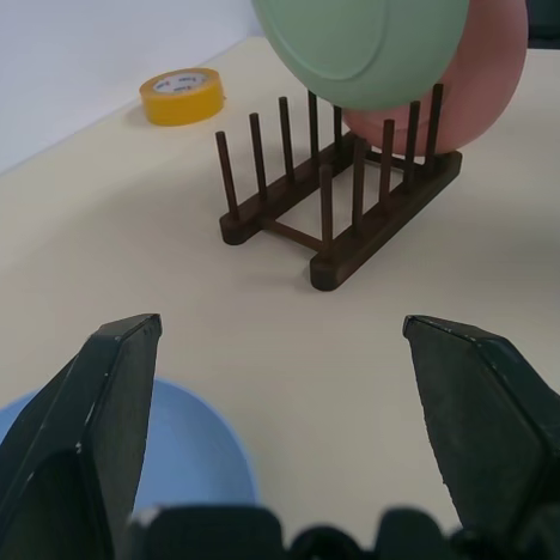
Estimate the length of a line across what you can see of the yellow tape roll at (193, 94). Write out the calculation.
True size ≈ 9.9 cm
Edges: (144, 105), (221, 89)
Apparent size = √((221 − 144)² + (105 − 89)²) = 79 px
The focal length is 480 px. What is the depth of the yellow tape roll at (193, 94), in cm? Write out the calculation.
Distance = focal length × true size / apparent size = 480 × 9.9 / 79 = 60.2 cm
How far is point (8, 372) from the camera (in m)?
0.32
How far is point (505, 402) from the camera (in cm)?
6.7
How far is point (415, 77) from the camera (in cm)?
29.9
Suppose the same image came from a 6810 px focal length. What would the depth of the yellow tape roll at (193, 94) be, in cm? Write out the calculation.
Distance = focal length × true size / apparent size = 6810 × 9.9 / 79 = 853.4 cm
